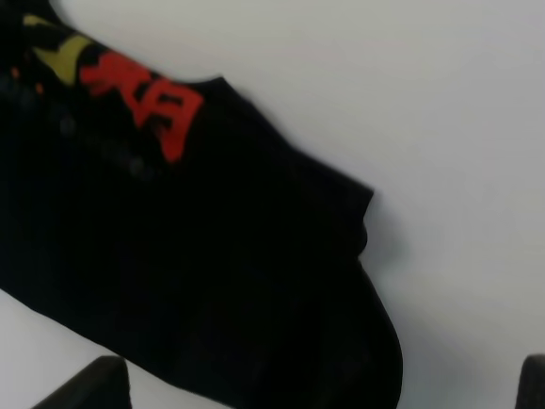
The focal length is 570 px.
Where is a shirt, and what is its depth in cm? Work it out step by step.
Position in the image: (189, 255)
Edges: (110, 350), (261, 114)
Size in pixels = √((261 − 110)² + (350 − 114)²) = 280 px
Actual size ≈ 14.9 cm
Depth = focal length × actual size / size in pixels = 570 × 14.9 / 280 = 30.3 cm
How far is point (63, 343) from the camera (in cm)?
31.8
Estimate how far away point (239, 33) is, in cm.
30.8
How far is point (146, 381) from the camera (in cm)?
31.7
